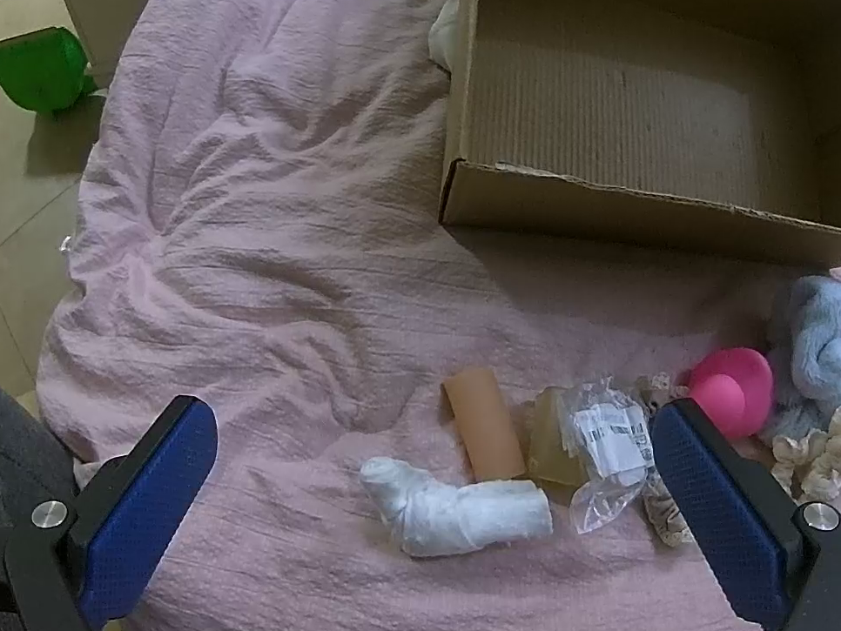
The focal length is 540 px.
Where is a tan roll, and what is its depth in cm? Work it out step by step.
Location: (485, 424)
Opposite edges: (458, 436), (511, 416)
Apparent size = sqrt((511 - 458)^2 + (436 - 416)^2) = 57 px
Physical size ≈ 2.5 cm
Depth = focal length * physical size / apparent size = 540 * 2.5 / 57 = 23.7 cm
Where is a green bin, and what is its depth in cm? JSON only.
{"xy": [36, 74], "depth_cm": 84.3}
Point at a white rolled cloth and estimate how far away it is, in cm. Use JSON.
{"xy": [454, 509], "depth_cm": 18.4}
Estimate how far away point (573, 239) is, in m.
0.283
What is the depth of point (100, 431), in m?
0.202
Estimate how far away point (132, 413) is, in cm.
21.9
